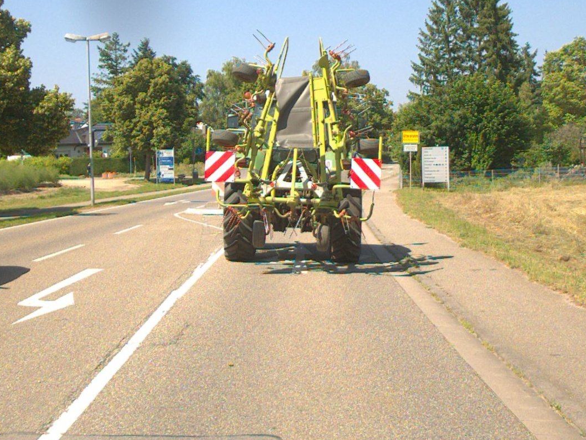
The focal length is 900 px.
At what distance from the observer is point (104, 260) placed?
15162mm

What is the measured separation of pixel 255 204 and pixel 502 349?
5849mm

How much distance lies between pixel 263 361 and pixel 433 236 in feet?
41.6

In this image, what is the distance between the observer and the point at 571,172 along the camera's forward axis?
4940 cm

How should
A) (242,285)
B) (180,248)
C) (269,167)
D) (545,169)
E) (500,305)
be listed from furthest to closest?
(545,169) → (180,248) → (269,167) → (242,285) → (500,305)

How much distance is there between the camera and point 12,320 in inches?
367

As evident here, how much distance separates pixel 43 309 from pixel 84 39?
26157mm

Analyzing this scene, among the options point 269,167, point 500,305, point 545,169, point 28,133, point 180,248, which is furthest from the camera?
point 545,169

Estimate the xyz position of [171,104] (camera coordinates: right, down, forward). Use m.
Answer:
(-9.86, -8.89, 72.39)

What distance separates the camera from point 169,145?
7180 cm

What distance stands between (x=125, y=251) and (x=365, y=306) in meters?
7.64

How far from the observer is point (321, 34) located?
1326 cm

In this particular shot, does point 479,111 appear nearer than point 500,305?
No

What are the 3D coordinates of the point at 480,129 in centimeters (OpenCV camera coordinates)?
(1105, -507, 5295)

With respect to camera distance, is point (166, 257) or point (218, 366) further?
point (166, 257)

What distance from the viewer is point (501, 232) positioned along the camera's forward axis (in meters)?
22.2

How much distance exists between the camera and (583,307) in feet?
32.2

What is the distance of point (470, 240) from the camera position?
702 inches

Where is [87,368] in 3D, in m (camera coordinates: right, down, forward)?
(-1.60, 1.10, 7.07)

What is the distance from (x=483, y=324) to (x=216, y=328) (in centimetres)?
265

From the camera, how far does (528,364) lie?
7224mm

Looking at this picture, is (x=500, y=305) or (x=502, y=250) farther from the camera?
(x=502, y=250)

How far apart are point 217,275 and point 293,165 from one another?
197cm
